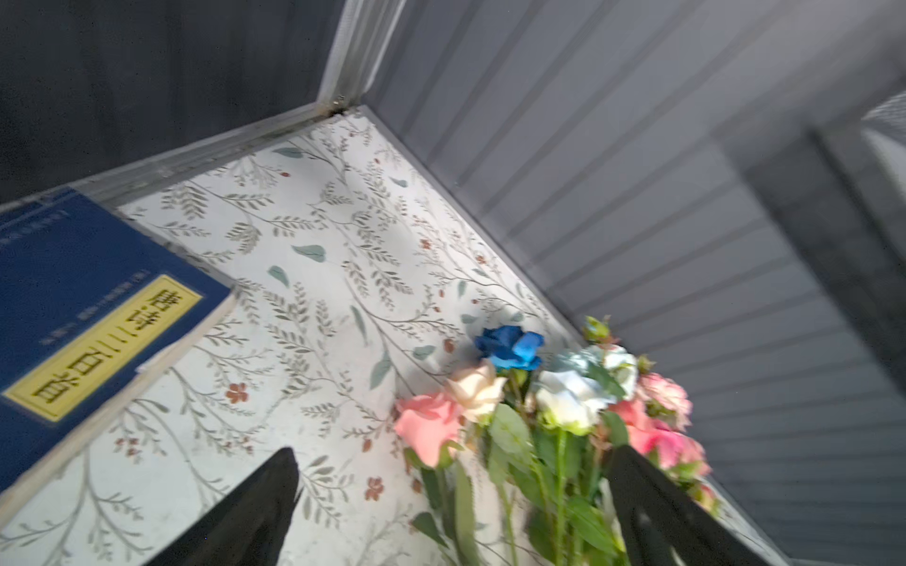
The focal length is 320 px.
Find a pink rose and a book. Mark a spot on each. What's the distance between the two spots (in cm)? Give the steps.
Pink rose: at (429, 413), depth ≈ 26.6 cm
Book: at (108, 307), depth ≈ 20.3 cm
Offset in the image plane ≈ 22.0 cm
Depth offset = 26.6 − 20.3 = 6.3 cm
Total distance = √(offset in the image plane² + depth offset²) = √(22.0² + 6.3²) = 22.9 cm
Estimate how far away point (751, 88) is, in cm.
30.9
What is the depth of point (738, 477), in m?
0.59
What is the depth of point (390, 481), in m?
0.27
